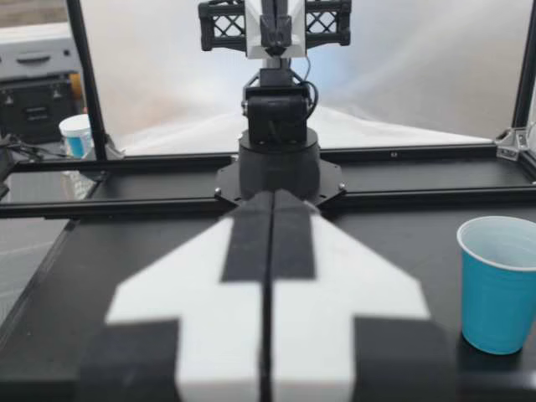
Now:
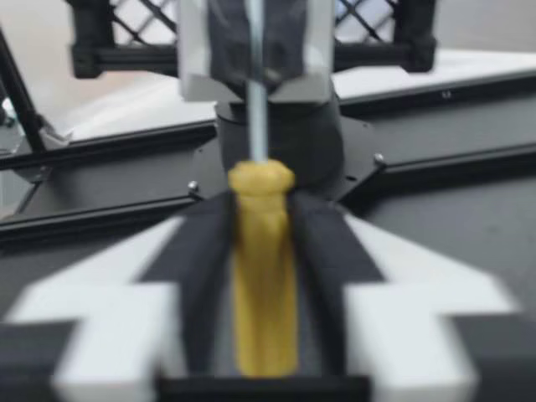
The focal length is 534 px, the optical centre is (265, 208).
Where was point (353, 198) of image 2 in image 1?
[322, 210]
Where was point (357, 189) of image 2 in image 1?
[325, 203]
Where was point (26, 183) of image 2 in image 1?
[90, 181]
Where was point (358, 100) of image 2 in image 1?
[333, 151]
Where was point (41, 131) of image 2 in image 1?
[106, 145]
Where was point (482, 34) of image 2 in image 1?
[424, 116]
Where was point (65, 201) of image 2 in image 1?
[121, 194]
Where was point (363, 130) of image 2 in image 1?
[333, 169]
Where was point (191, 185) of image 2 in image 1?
[216, 190]
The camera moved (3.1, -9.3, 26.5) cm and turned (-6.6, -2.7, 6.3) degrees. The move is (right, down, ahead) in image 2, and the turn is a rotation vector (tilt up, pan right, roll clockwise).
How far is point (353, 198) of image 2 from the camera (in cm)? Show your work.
Match in image 1: (322, 210)
Lens distortion: small
Corrected for the turn = (322, 210) rotated by (6.6, 2.7, -6.3) degrees = (345, 140)
Disparity in y = 140 - 198 = -58 px
Pixels from centre = 140 - 208 = -68 px
Depth = (focal length * move down - pixels from centre * move ahead) / disparity = (534 * (-9.3) - (-68) * 26.5) / (-58) = (-4966.2 - (-1802)) / (-58) = -3164.2 / (-58) = 54.6 cm
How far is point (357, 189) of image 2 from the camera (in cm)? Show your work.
Match in image 1: (325, 203)
Lens distortion: small
Corrected for the turn = (325, 203) rotated by (6.6, 2.7, -6.3) degrees = (347, 133)
Disparity in y = 133 - 189 = -56 px
Pixels from centre = 133 - 208 = -75 px
Depth = (focal length * move down - pixels from centre * move ahead) / disparity = (534 * (-9.3) - (-75) * 26.5) / (-56) = (-4966.2 - (-1987.5)) / (-56) = -2978.7 / (-56) = 53.2 cm
